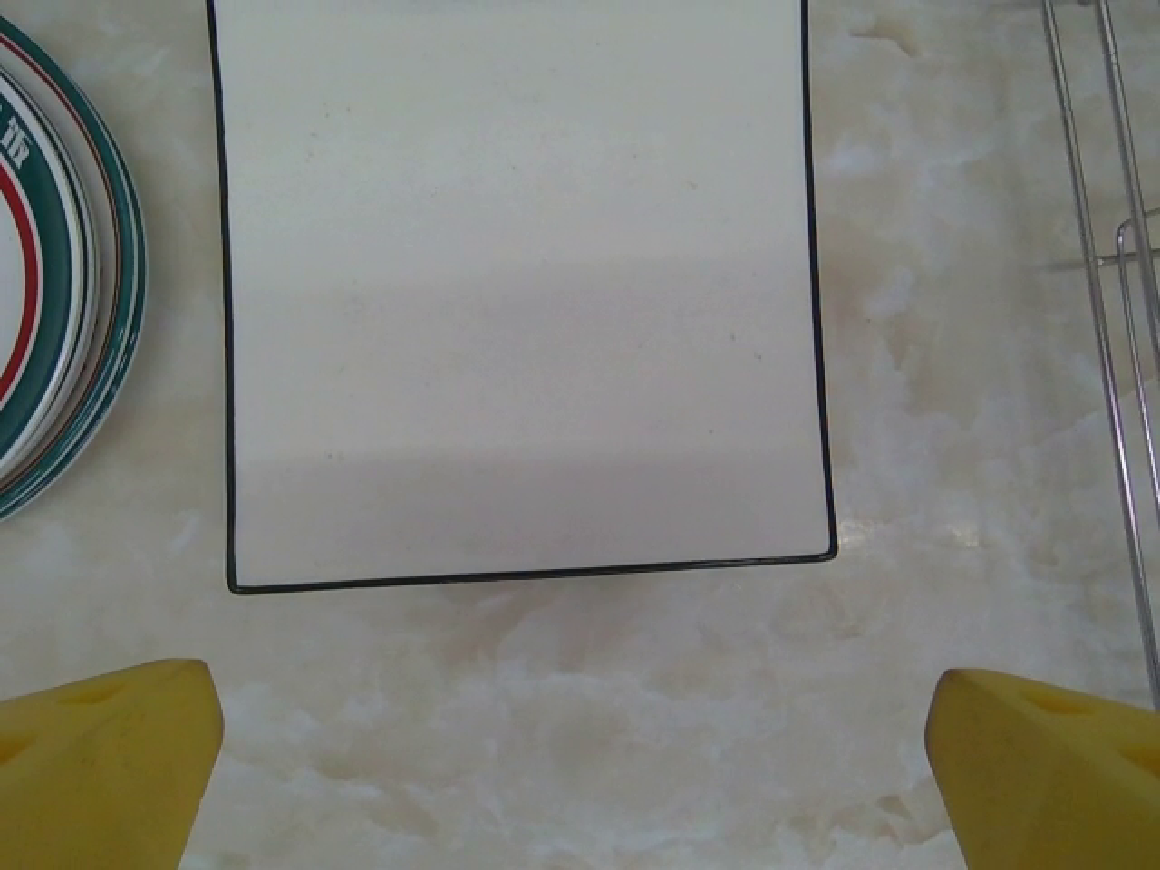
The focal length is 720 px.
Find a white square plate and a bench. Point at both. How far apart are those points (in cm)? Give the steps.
White square plate: pixel (528, 290), depth ≈ 27.4 cm
Bench: pixel (941, 363), depth ≈ 28.3 cm
Difference across the image ≈ 16.7 cm
Depth difference = 28.3 − 27.4 = 0.9 cm
Total distance = √(difference across the image² + depth difference²) = √(16.7² + 0.9²) = 16.7 cm
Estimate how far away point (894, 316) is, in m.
0.282
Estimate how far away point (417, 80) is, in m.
0.273
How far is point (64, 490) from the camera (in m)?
0.261
